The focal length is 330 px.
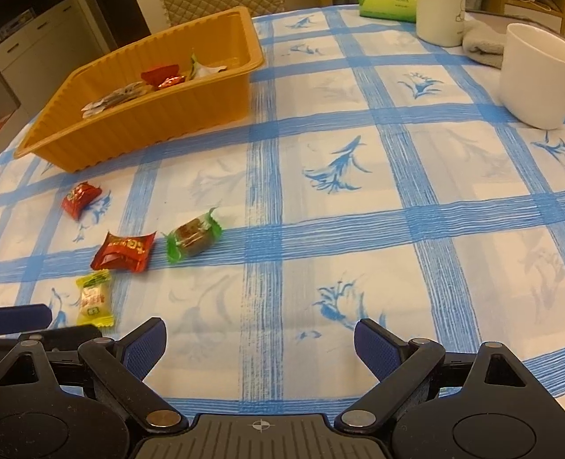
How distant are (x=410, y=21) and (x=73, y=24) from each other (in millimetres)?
2986

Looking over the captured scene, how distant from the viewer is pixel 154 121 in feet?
0.937

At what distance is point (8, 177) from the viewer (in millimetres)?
374

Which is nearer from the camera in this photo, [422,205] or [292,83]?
[422,205]

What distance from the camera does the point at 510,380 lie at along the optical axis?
66mm

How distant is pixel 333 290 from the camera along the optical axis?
0.194m

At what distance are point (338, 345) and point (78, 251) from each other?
0.747 ft

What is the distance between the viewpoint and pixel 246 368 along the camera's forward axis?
17.5 centimetres

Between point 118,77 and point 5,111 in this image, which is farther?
point 5,111

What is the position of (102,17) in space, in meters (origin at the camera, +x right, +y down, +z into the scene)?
(-1.677, -2.077, 2.366)

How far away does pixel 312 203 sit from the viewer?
0.776 ft

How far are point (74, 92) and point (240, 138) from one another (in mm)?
283

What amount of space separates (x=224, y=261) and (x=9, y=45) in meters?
2.566

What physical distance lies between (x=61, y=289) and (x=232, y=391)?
0.174 meters

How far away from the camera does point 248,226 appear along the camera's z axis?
0.234 metres

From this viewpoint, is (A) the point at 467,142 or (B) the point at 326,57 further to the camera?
(B) the point at 326,57

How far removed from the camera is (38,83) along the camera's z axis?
71.29 inches

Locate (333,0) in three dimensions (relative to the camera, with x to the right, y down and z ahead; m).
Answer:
(0.162, -0.685, 0.816)

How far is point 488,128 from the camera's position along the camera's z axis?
10.08 inches

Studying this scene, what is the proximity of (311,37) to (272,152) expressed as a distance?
259 millimetres

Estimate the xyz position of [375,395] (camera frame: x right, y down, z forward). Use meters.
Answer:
(0.021, 0.036, 0.065)

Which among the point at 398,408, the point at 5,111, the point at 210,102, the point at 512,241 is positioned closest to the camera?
the point at 398,408

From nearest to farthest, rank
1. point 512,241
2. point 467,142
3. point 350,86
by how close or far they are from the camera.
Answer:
point 512,241
point 467,142
point 350,86
